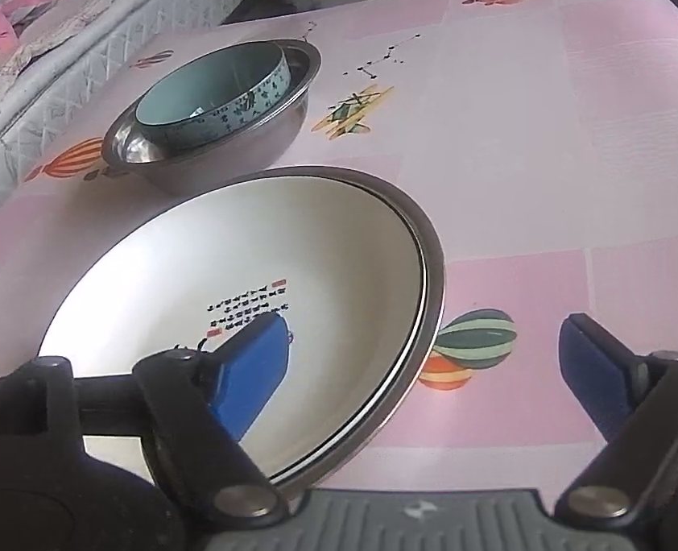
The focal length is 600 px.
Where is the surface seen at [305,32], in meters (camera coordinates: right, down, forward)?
(-0.039, -0.250, 0.590)

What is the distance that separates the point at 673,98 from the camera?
0.310 meters

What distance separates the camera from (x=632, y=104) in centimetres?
32.0

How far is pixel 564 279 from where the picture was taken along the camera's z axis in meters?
0.248

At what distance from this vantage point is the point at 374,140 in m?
0.382

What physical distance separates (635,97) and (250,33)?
18.27 inches

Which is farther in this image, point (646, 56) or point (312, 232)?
point (646, 56)

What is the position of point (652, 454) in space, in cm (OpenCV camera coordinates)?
(3.7, 2.3, 6.4)

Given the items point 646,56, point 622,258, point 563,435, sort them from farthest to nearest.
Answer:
1. point 646,56
2. point 622,258
3. point 563,435

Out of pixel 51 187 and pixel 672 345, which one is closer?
pixel 672 345

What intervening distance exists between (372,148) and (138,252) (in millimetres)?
160

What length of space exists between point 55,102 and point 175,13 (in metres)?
0.467

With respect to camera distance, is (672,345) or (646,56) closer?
(672,345)

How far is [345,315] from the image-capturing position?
0.260 m

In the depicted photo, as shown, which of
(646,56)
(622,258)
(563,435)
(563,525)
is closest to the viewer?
(563,525)

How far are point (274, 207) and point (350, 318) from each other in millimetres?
84

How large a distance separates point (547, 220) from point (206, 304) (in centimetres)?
17.2

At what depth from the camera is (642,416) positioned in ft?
0.238

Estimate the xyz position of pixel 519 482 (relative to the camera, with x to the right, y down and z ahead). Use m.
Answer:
(0.059, 0.073, 0.193)

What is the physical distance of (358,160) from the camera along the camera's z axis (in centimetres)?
37.0

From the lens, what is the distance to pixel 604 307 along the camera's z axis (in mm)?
230

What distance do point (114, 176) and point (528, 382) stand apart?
1.259 feet

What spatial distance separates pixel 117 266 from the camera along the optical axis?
0.308 meters
